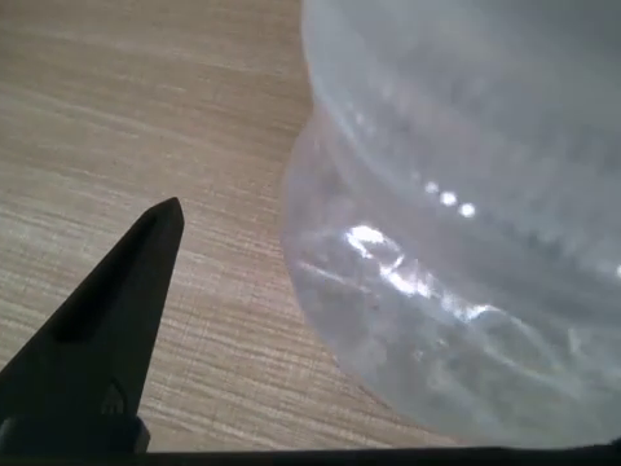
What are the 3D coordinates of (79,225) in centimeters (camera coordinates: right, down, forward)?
(-12.3, -0.4, 22.5)

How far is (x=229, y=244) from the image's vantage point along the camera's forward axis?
217 mm

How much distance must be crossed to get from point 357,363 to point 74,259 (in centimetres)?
15.2

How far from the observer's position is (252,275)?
8.28 inches

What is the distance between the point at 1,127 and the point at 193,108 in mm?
117

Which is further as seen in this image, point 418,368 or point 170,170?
point 170,170

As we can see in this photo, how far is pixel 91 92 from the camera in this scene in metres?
0.263

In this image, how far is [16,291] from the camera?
212 millimetres

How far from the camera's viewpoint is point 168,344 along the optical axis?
0.650 ft

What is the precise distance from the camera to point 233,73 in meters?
0.264

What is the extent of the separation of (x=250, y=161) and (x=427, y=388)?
0.482ft

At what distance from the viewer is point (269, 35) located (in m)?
0.275

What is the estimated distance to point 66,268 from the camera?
216 mm

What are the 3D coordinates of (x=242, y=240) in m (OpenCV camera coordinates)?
(-0.035, 0.004, 0.218)

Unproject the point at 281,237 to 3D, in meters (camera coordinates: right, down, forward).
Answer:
(-0.015, 0.002, 0.218)

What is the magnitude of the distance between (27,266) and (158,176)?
0.080m

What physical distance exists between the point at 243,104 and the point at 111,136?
0.261ft

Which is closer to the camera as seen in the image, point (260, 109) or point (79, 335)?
point (79, 335)

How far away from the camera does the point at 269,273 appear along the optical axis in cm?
21.0

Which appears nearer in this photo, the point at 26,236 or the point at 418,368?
the point at 418,368

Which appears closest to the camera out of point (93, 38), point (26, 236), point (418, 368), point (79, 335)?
point (79, 335)

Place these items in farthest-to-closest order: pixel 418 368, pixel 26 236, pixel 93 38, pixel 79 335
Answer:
1. pixel 93 38
2. pixel 26 236
3. pixel 418 368
4. pixel 79 335

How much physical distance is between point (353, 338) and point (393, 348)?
1.9 cm
